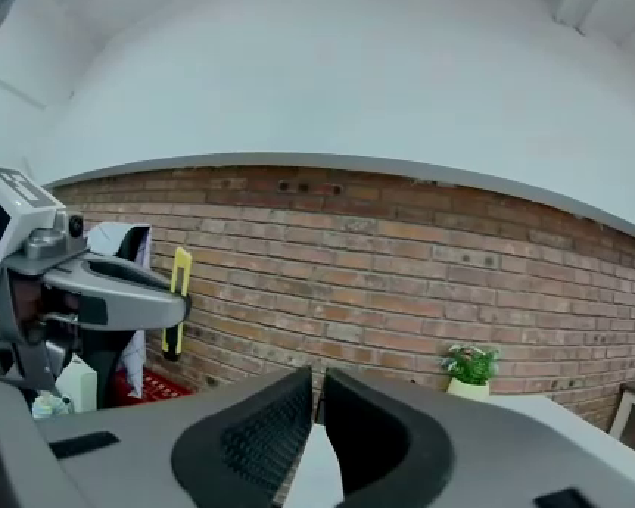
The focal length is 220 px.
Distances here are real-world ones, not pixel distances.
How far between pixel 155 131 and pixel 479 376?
59.99 inches

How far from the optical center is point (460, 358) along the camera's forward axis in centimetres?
58.5

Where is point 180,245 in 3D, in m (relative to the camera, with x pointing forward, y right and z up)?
(0.875, -0.591, 0.039)

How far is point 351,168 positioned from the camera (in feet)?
2.348

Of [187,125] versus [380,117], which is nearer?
[380,117]

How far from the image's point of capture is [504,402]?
1.751 ft

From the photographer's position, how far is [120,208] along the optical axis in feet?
3.298

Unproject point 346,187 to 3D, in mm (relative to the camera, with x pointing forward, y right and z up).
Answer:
(771, 105, 236)

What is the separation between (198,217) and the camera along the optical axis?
875mm

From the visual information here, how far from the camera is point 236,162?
788mm

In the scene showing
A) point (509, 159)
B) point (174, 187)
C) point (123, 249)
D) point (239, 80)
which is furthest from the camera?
point (174, 187)

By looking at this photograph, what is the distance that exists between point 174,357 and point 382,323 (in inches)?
25.03

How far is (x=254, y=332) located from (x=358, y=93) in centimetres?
90.2

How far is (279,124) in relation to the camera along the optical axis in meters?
0.676

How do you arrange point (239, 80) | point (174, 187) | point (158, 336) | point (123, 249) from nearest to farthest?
point (123, 249)
point (239, 80)
point (158, 336)
point (174, 187)

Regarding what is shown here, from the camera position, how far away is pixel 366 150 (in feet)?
2.045

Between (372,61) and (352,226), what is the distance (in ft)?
2.035

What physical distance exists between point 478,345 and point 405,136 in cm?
71.4

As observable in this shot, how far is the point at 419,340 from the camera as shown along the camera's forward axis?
0.659 metres

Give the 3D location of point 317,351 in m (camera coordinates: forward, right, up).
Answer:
(0.713, 0.000, -0.327)

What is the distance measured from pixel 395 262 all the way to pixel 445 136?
1.418ft

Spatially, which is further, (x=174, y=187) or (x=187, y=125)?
(x=174, y=187)
